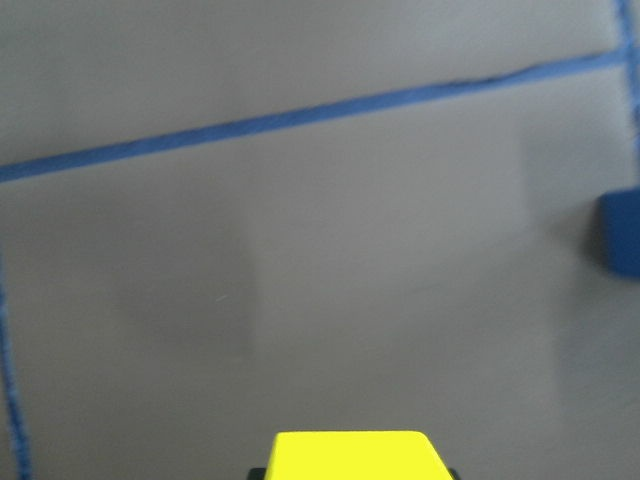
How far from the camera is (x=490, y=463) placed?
273 mm

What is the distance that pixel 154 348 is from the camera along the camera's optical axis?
275mm

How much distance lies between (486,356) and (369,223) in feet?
0.340

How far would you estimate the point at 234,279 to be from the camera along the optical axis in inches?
10.79

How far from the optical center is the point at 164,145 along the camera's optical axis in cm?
27.3

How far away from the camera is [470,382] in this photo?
0.273 m

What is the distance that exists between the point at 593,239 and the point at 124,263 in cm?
27.6

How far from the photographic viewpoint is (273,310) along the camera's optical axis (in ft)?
0.899

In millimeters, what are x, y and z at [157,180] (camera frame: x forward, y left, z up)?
(274, 96, 37)

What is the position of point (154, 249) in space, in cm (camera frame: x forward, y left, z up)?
(27.5, 9.8, -0.4)

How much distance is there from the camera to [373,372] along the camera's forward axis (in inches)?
10.77

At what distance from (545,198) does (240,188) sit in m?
0.178

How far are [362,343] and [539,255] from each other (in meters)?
0.116

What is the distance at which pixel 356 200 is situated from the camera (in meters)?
0.273

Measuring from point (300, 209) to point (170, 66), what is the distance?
11.3cm

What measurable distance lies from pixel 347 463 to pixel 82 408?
0.216 metres

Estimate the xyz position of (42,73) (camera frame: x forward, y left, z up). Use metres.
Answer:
(0.273, 0.164, 0.100)

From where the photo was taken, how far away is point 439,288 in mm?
273
